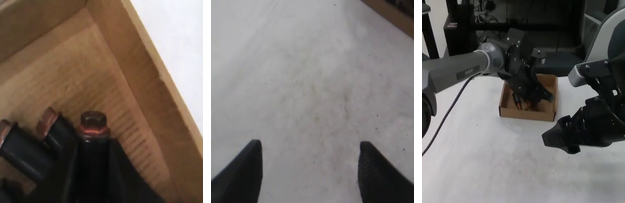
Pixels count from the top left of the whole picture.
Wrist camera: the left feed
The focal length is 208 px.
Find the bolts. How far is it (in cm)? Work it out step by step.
Position in the image: (93, 122)
Edges: (80, 124), (106, 124)
Span in pixels = 106 - 80 = 26 px
Actual span ~ 1.4 cm
Distance from the camera = focal length * actual span / span in pixels = 208 * 1.4 / 26 = 11.2 cm
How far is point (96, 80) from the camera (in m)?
0.197
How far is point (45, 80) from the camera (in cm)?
19.3
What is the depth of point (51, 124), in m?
0.165
